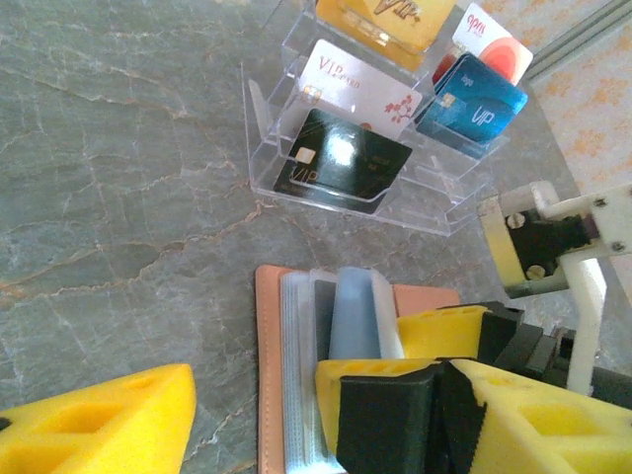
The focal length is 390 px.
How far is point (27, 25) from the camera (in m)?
0.182
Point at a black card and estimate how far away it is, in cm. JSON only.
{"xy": [346, 163], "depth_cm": 24.1}
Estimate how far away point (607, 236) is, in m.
0.125
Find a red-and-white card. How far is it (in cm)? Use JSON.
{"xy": [491, 47], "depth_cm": 27.5}
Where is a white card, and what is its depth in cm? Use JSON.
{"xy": [357, 84], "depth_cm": 22.2}
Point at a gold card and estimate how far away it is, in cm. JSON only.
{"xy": [380, 15], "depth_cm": 22.4}
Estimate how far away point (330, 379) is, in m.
0.151
